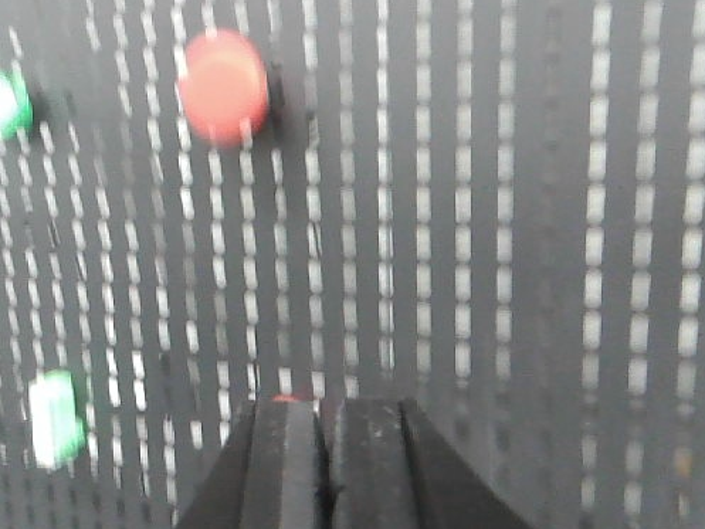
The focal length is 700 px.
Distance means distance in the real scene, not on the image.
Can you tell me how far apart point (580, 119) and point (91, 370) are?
0.258 m

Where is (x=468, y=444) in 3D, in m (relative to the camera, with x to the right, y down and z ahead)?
(0.047, 0.073, 0.288)

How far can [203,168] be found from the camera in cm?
31.6

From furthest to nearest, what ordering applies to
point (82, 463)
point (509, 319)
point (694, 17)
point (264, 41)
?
point (82, 463) → point (264, 41) → point (509, 319) → point (694, 17)

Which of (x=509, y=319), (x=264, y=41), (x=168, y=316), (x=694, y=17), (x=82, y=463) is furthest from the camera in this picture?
(x=82, y=463)

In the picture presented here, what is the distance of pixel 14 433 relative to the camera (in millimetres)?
381

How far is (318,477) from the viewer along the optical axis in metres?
0.089

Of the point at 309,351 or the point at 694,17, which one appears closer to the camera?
the point at 694,17

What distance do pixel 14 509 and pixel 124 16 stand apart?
0.274m

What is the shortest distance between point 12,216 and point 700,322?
0.321 meters

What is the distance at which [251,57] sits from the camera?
27.6 cm

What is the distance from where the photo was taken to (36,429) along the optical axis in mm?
347

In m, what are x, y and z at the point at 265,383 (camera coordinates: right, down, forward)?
(-0.039, 0.054, 0.317)

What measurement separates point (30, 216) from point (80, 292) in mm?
48

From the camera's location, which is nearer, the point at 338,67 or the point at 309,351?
the point at 338,67

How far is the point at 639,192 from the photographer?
10.03 inches

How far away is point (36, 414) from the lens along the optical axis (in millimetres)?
347

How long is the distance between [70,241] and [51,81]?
79mm

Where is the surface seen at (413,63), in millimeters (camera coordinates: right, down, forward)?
(24, -79, 276)

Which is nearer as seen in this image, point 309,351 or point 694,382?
point 694,382

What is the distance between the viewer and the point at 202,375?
0.329 m

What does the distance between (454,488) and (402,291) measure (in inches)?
8.16

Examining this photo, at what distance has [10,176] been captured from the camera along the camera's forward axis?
0.359 m
